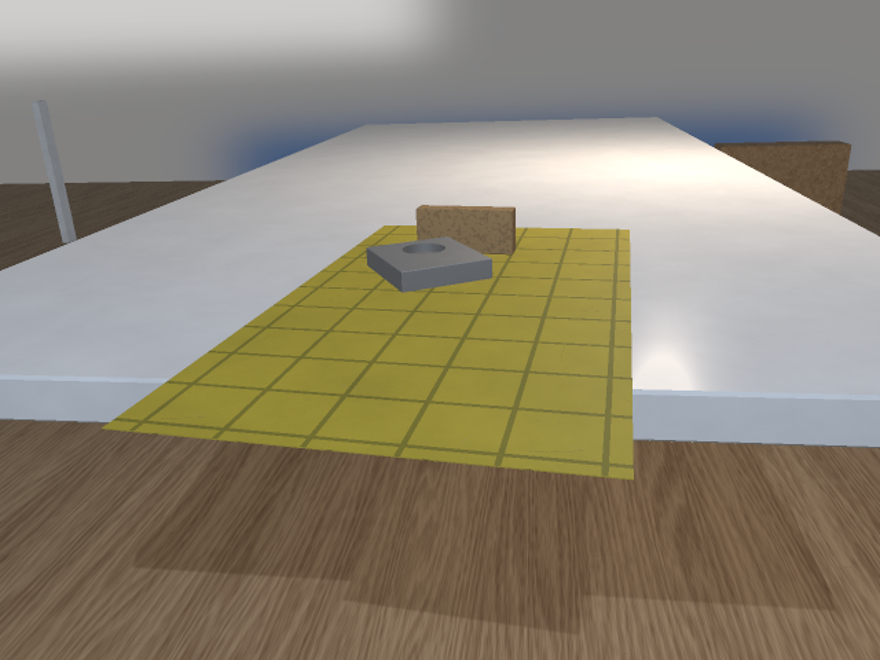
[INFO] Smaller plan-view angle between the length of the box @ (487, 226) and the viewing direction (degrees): 73 deg
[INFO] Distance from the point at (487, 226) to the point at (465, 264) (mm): 85 millimetres
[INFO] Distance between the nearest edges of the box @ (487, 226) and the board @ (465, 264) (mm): 4 millimetres
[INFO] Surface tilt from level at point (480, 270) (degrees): 90 deg
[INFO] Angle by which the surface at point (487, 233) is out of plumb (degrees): 0 deg
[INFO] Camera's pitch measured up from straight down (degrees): 69 deg
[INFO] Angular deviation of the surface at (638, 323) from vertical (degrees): 89 deg
